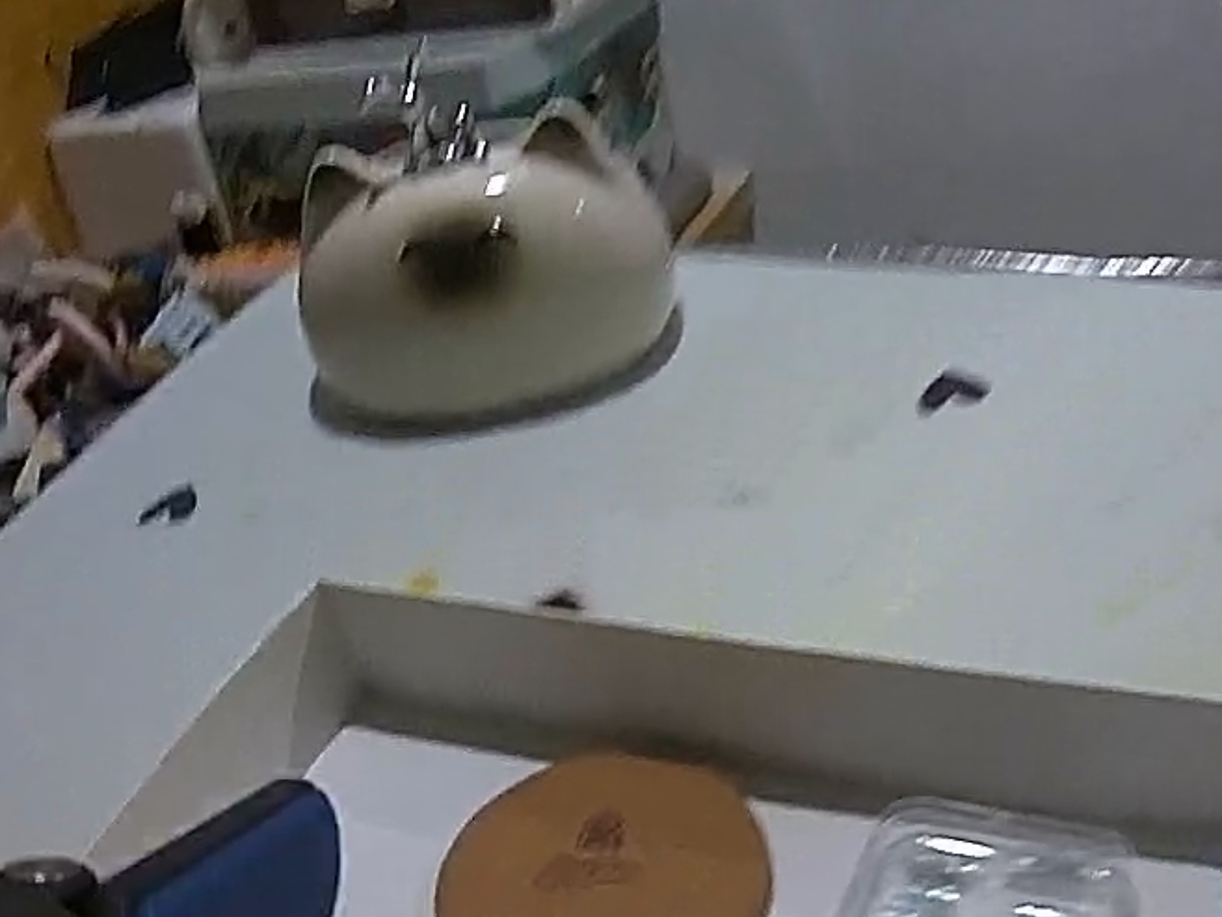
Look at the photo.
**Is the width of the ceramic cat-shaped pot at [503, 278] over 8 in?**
Nope

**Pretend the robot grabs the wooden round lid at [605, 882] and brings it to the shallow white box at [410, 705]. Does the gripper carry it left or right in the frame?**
Left

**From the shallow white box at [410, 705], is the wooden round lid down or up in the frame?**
Down

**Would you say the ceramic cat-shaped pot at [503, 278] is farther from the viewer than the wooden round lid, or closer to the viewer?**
Farther

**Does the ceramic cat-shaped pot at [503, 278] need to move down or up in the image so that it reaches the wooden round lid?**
Down

